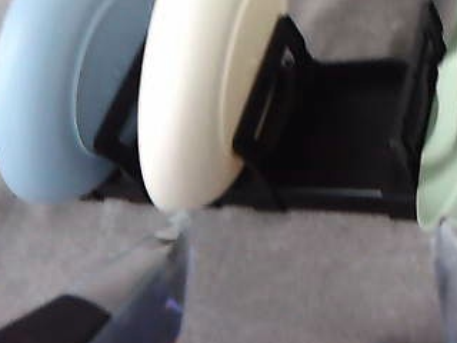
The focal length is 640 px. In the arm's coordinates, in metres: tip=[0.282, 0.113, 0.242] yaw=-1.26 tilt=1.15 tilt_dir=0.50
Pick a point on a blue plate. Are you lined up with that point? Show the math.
Blue plate: at (67, 63)
Going straight down, the gripper lands: below the picture
Offset right in the picture ~ -0.196 m
Offset up in the picture ~ 0.212 m
Picture right, in the arm's axes = (cos(yaw), sin(yaw)) = (cos(-1.26), sin(-1.26)) = (0.306, -0.952)
Picture up, in the arm's axes = (-sin(yaw), cos(yaw)) = (0.952, 0.306)
Move = offset right * picture right + offset up * picture up = -0.196 * (0.306, -0.952) + 0.212 * (0.952, 0.306) = (0.142, 0.251) m
Goal = tip + move = (0.282, 0.113) + (0.142, 0.251) = (0.424, 0.364) m
Length of the move = sqrt(0.142**2 + 0.251**2) = 0.288 m
Lined up (within 0.02 m)? 0.288 >= 0.02, so no
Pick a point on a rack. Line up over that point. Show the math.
Rack: at (346, 120)
Going straight down, the gripper lands: below the picture
Offset right in the picture ~ -0.064 m
Offset up in the picture ~ 0.228 m
Picture right, in the arm's axes = (cos(yaw), sin(yaw)) = (cos(-1.26), sin(-1.26)) = (0.306, -0.952)
Picture up, in the arm's axes = (-sin(yaw), cos(yaw)) = (0.952, 0.306)
Move = offset right * picture right + offset up * picture up = -0.064 * (0.306, -0.952) + 0.228 * (0.952, 0.306) = (0.197, 0.131) m
Goal = tip + move = (0.282, 0.113) + (0.197, 0.131) = (0.479, 0.244) m
Length of the move = sqrt(0.197**2 + 0.131**2) = 0.237 m
Already lined up (within 0.02 m)? 0.237 >= 0.02, so no
